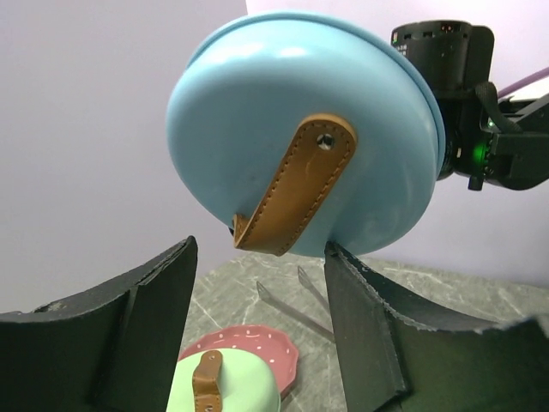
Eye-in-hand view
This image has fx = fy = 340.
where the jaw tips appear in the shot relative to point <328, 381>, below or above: Above.
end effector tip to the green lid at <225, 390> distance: 17.5 cm.
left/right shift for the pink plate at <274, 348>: 0.7 cm right.
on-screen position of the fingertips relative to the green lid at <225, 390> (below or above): Above.
